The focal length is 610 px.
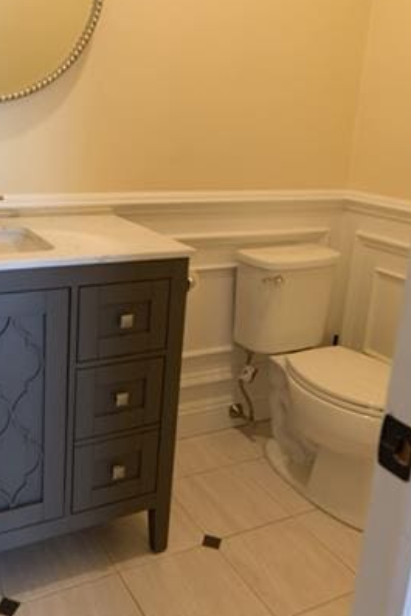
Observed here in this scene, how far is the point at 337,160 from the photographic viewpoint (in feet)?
8.02

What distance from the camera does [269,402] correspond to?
258 cm

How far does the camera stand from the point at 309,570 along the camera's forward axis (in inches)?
73.3

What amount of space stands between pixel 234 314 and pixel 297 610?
100cm

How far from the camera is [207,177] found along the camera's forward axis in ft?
7.00

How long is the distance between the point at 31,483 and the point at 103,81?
3.85ft

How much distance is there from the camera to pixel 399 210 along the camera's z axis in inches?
90.4

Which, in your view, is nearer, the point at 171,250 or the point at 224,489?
the point at 171,250

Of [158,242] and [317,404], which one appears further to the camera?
[317,404]

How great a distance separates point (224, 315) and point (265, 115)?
76cm

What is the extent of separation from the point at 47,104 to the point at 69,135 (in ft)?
0.37

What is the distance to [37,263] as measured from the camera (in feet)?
4.46

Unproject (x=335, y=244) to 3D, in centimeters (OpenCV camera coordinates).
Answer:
(52, -27, 257)

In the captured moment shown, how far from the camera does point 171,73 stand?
193cm

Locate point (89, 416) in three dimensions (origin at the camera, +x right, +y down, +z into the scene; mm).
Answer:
(-304, 277, 1581)

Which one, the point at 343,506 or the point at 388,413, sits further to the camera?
the point at 343,506

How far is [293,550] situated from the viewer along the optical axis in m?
1.93

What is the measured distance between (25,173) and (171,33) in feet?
2.16

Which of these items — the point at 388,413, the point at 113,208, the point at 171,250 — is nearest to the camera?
the point at 388,413

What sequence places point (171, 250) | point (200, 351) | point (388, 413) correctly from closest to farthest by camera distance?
point (388, 413), point (171, 250), point (200, 351)

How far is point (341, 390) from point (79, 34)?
1.32 m

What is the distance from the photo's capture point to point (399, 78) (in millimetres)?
2255

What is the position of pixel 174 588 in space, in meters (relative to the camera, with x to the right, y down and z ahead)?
(-0.09, 0.75, 1.72)
